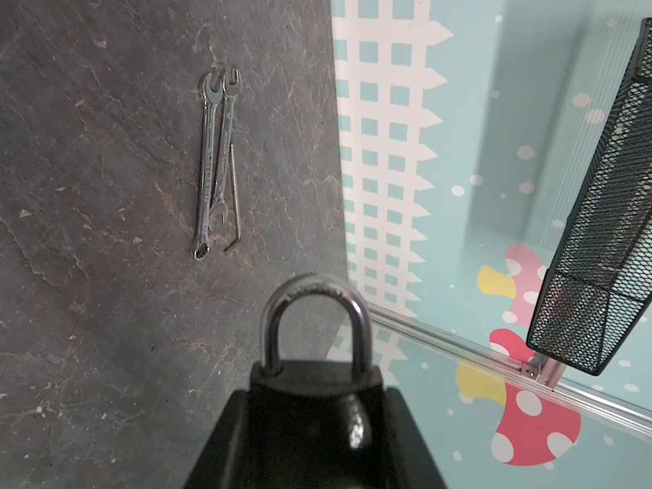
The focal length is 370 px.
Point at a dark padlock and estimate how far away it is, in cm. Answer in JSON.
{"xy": [316, 403], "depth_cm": 8.4}
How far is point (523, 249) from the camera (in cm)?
64.3
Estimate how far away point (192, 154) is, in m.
0.34
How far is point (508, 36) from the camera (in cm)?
47.1
